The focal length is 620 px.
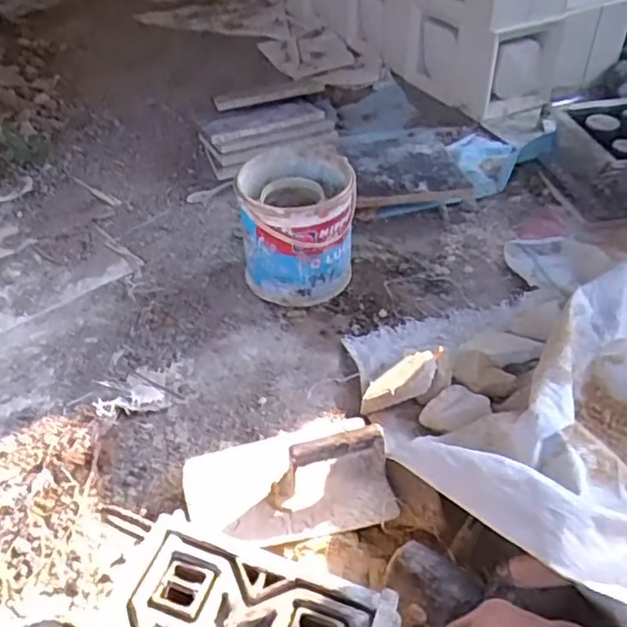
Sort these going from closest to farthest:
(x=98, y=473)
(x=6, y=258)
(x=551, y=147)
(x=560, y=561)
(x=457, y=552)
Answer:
(x=560, y=561) → (x=457, y=552) → (x=98, y=473) → (x=6, y=258) → (x=551, y=147)

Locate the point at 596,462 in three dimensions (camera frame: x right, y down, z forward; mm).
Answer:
(320, 169, 711)

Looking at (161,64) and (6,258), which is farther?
(161,64)

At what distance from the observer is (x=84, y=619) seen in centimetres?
63.8

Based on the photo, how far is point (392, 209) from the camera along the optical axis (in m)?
1.151

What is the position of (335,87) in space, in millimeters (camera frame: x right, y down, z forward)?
(55, -565, 1537)

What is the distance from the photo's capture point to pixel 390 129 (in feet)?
4.546

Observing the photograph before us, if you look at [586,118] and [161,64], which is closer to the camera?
[586,118]

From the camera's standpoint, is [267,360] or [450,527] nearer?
[450,527]

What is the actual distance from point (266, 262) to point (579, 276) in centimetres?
53.6

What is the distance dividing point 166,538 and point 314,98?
3.385 ft

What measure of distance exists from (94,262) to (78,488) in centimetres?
47.3

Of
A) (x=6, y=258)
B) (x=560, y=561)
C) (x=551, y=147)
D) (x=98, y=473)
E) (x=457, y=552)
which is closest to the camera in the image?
(x=560, y=561)

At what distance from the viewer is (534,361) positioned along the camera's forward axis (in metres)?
0.869

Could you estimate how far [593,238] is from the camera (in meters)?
1.118

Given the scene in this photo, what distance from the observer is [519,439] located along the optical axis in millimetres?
681

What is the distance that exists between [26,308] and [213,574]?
2.176 feet

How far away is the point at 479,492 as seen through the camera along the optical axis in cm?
61.7

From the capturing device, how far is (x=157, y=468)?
77.0 centimetres

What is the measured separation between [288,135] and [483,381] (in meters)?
0.707

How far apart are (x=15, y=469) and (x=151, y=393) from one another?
0.624 ft

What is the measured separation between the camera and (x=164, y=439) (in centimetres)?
80.3

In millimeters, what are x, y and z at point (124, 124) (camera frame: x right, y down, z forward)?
(-454, -454, 1464)
